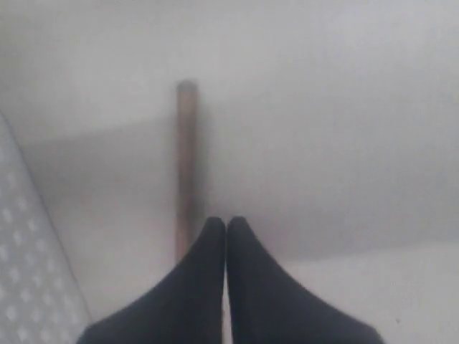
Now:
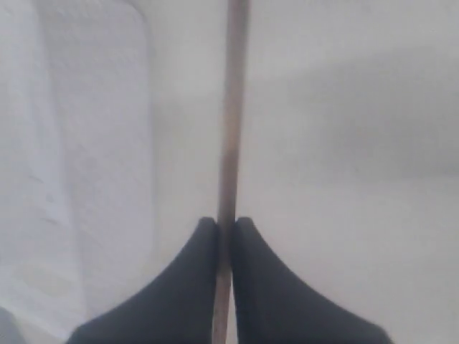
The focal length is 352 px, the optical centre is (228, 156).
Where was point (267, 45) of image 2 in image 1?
[246, 142]
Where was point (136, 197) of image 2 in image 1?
out of view
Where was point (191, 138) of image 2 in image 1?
[98, 275]
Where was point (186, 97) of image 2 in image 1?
[86, 215]
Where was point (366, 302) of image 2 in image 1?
out of view
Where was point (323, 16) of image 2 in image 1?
[355, 103]
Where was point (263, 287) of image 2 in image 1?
on the gripper
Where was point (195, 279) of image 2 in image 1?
on the gripper
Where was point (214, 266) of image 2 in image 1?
on the gripper
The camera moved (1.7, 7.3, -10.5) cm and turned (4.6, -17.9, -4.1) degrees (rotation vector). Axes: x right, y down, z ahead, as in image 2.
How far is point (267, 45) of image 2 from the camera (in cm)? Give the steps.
Same point in image 1: (246, 142)
Lens distortion: small
Corrected for the turn = (246, 142) rotated by (-4.6, 17.9, 4.1) degrees = (362, 176)
Disparity in y = 176 − 45 = 131 px
Pixels from centre = 176 − 156 = 20 px
Depth = (focal length × move down − pixels from centre × move ahead) / disparity = (352 × 7.3 − 20 × (-10.5)) / 131 = (2569.6 − (-210)) / 131 = 2779.6 / 131 = 21.2 cm
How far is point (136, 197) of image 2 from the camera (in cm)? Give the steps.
Same point in image 1: out of view, so can't triangulate
Depth ≈ 30.7 cm
